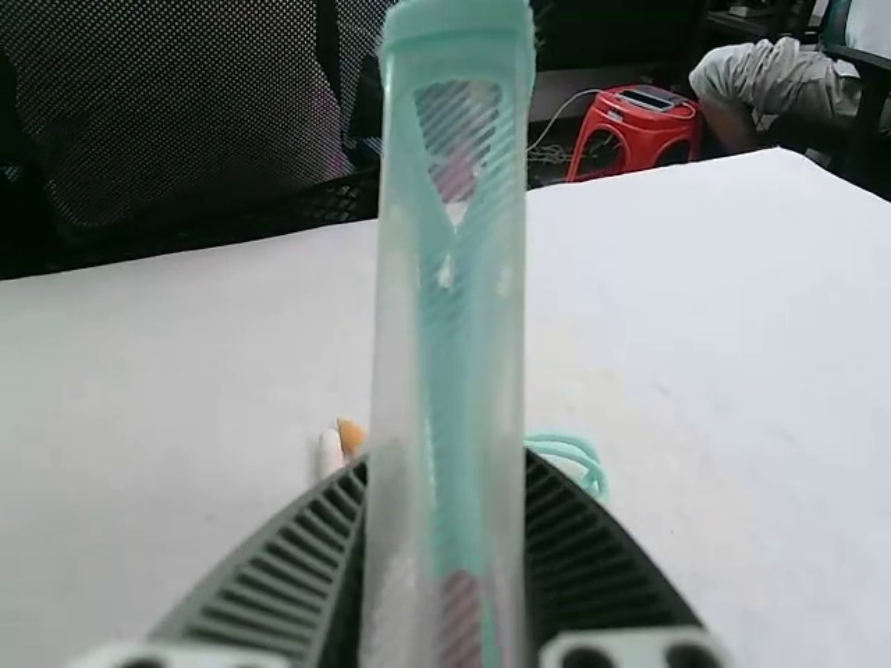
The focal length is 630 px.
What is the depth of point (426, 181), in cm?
14.5
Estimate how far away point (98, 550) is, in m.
0.284
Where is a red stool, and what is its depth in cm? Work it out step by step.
Location: (650, 121)
Opposite edges: (577, 138), (699, 116)
Size in the image = √((699 - 577)² + (138 - 116)²) = 124 px
Real size ≈ 33.9 cm
Distance = focal length × real size / size in the image = 630 × 33.9 / 124 = 172.2 cm
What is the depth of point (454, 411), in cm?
13.7
